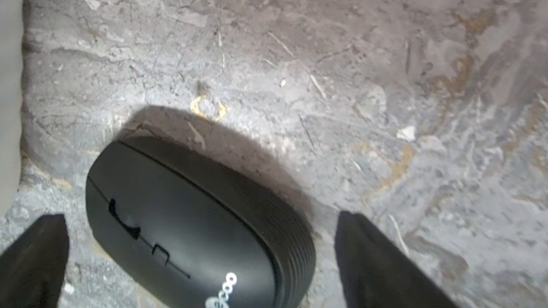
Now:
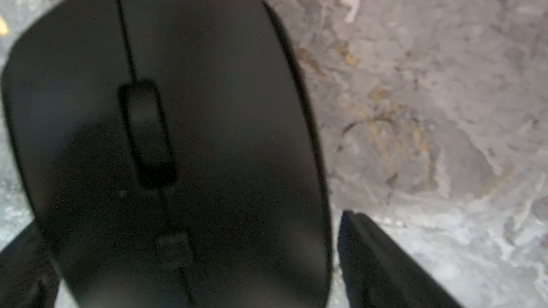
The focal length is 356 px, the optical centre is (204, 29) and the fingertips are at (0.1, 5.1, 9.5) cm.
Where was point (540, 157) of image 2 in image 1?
[375, 203]
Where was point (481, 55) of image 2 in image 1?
[283, 149]
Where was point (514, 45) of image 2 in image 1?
[297, 140]
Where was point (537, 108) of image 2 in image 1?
[343, 171]
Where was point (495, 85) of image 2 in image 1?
[304, 163]
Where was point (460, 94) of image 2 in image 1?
[288, 174]
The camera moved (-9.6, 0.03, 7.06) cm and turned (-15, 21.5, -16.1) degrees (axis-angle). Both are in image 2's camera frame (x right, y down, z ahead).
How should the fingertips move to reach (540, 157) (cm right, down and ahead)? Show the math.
Same point in image 1: (375, 203)
Lens distortion: small
With the camera's turn undone = (375, 203) rotated by (15, -21.5, 16.1) degrees = (190, 107)
Shift in x = 190 − 540 = -350 px
Pixels from centre = 190 − 204 = -14 px
Depth = (focal length × move right − pixels from centre × move ahead) / shift = (356 × (-9.6) − (-14) × 7.06) / (-350) = (-3417.6 − (-98.84)) / (-350) = -3318.76 / (-350) = 9.5 cm
Right of the camera ≈ 9.0 cm
Down from the camera ≈ 3.2 cm
Offset = (right, down, depth) − fingertips = (9.0, 3.2, 9.5) − (0.1, 5.1, 9.5) = (8.9, -1.9, 0.0) cm
Is that point where the fingertips would close? no
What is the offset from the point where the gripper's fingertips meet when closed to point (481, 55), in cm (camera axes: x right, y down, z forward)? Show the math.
Same point in image 1: (283, 149)
Lens distortion: small
With the camera's turn undone = (283, 149) rotated by (15, -21.5, 16.1) degrees = (126, 50)
Shift in x = 126 − 481 = -355 px
Pixels from centre = 126 − 204 = -78 px
Depth = (focal length × move right − pixels from centre × move ahead) / shift = (356 × (-9.6) − (-78) × 7.06) / (-355) = (-3417.6 − (-550.68)) / (-355) = -2866.92 / (-355) = 8.1 cm
Right of the camera = (x − centre x) × depth / focal length = (481 − 204) × 8.1 / 356 = 6.3 cm
Down from the camera = (y − centre y) × depth / focal length = (55 − 29) × 8.1 / 356 = 0.6 cm
Offset = (right, down, depth) − fingertips = (6.3, 0.6, 8.1) − (0.1, 5.1, 9.5) = (6.2, -4.5, -1.4) cm
Is that point where the fingertips would close? no
